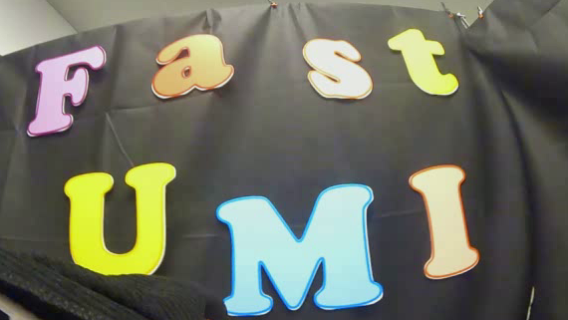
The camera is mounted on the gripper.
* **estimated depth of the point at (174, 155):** 69.5 centimetres.
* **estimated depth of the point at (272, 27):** 88.2 centimetres.
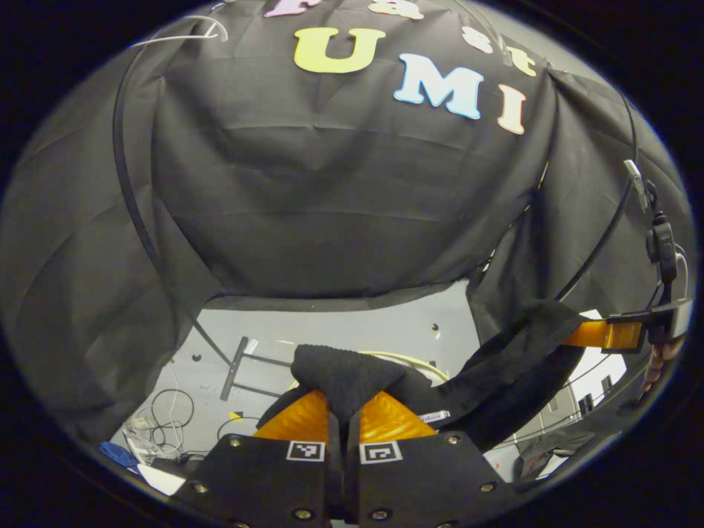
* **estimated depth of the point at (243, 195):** 72.1 centimetres.
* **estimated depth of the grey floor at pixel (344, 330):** 103.4 centimetres.
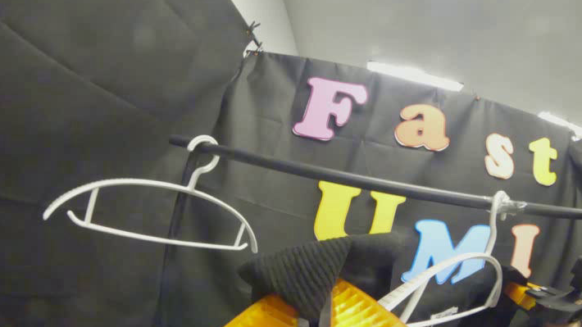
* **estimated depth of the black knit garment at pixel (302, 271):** 11.3 centimetres.
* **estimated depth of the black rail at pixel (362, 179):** 31.7 centimetres.
